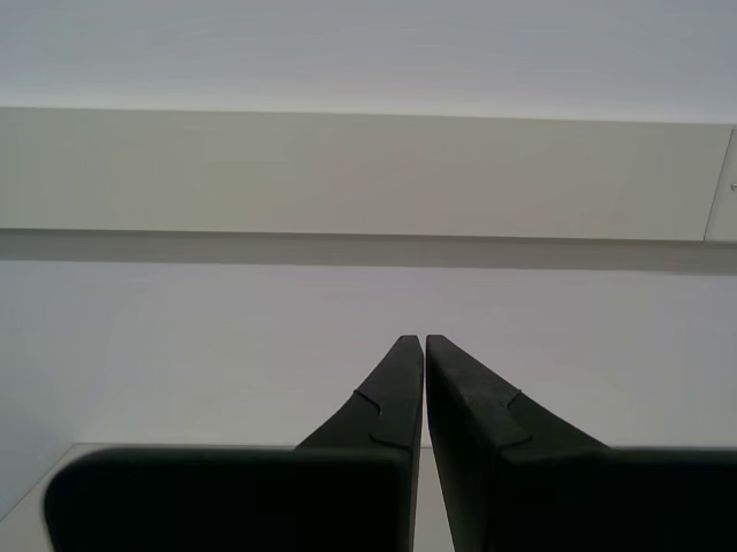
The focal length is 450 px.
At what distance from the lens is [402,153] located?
412 millimetres

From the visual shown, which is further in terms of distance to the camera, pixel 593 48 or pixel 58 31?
pixel 593 48

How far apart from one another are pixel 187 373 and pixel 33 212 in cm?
21.8

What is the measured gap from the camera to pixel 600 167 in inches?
16.98

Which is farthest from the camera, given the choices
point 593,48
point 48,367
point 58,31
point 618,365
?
point 618,365

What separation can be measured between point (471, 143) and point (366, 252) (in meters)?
0.152

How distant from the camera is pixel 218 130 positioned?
15.40 inches

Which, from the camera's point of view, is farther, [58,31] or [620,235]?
[620,235]

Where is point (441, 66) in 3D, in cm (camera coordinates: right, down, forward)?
(6.1, -20.7, 42.2)

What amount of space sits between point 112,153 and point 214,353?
0.228 m

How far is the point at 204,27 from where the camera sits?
39.5 centimetres

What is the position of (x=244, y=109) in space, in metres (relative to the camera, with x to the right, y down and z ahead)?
(-0.115, -0.152, 0.388)

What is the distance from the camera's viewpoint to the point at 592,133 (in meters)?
0.418

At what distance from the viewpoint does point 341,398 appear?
1.766ft

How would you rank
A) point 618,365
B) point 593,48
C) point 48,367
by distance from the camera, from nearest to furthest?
point 593,48
point 48,367
point 618,365

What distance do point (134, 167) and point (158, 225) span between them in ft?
0.181

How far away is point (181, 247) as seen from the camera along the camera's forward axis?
18.05 inches

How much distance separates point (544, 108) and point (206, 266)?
0.376 metres

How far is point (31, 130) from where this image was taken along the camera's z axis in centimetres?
37.9

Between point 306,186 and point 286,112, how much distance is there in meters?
0.067

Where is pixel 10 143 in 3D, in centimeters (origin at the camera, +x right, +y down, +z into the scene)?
(-31.2, -12.2, 38.0)

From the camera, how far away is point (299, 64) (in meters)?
0.411

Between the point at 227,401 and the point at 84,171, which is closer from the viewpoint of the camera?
the point at 84,171
